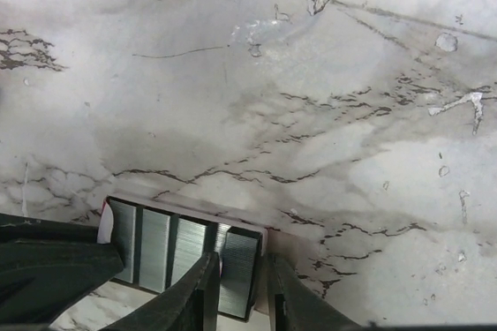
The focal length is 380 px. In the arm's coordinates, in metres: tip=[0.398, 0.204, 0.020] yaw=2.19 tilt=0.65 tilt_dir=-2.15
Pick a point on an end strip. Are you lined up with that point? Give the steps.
End strip: at (239, 284)
Where the gripper would land if lowered straight down: (244, 260)
Offset right in the image ≈ -0.002 m
Offset up in the image ≈ -0.010 m
Image right, in the arm's axes = (cos(yaw), sin(yaw)) = (cos(2.19), sin(2.19)) = (-0.580, 0.814)
Image up, in the arm's axes = (-sin(yaw), cos(yaw)) = (-0.814, -0.580)
Move = offset right * image right + offset up * image up = -0.002 * (-0.580, 0.814) + (-0.010) * (-0.814, -0.580) = (0.009, 0.004) m
New position = tip + move = (0.398, 0.204) + (0.009, 0.004) = (0.407, 0.208) m
Distance to move = sqrt(0.009^2 + 0.004^2) = 0.010 m
Lined up (within 0.02 m)? 0.010 < 0.02, so yes
